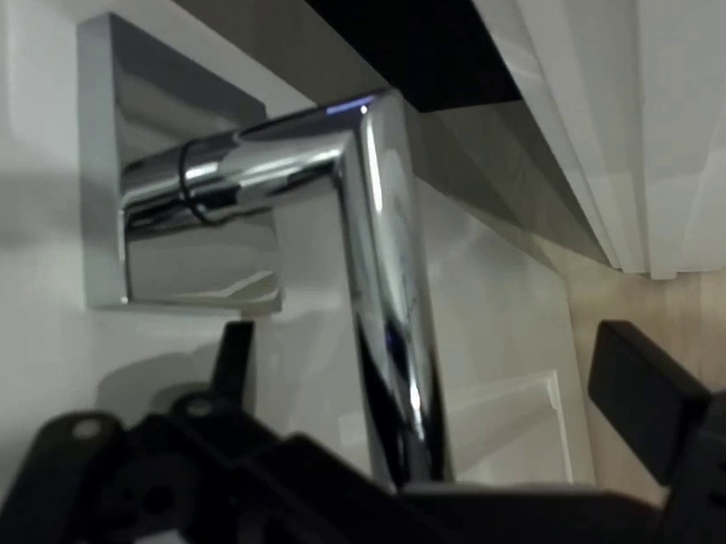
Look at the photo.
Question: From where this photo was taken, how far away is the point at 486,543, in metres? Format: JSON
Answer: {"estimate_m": 0.086}

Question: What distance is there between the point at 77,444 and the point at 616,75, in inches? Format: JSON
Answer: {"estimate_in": 8.6}

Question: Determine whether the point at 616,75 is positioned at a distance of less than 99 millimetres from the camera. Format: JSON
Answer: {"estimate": false}

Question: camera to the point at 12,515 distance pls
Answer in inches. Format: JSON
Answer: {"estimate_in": 3.3}

